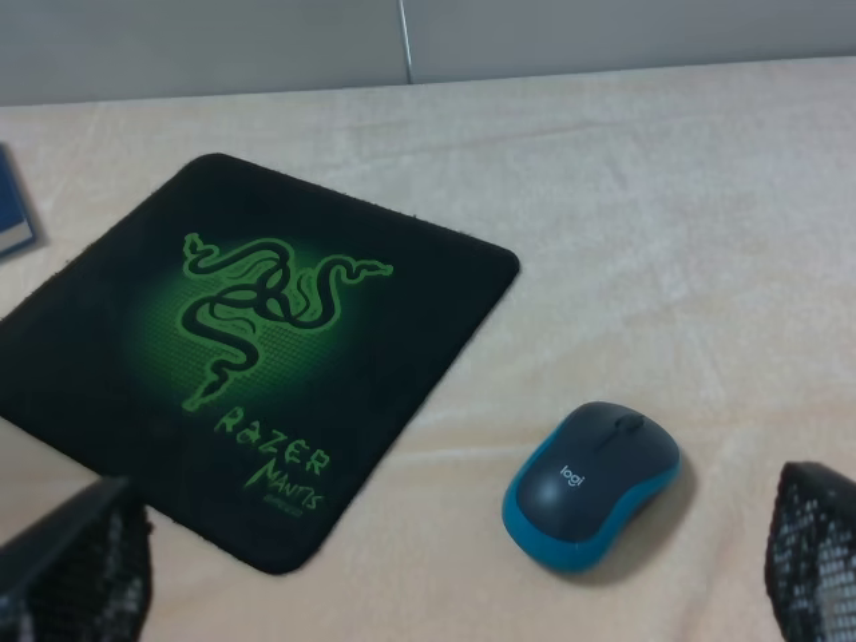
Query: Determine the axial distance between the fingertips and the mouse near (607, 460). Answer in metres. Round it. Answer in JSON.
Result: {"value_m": 0.22}
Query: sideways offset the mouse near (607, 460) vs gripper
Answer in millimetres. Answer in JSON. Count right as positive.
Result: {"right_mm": 81}
